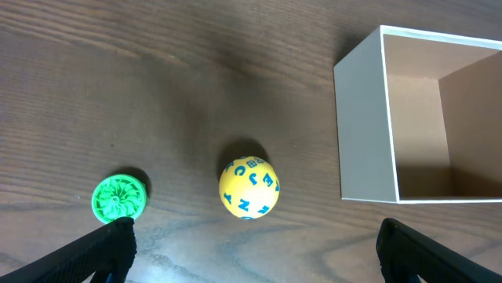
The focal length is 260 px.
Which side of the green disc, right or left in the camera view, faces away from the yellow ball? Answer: Left
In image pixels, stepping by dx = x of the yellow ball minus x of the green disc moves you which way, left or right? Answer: Right
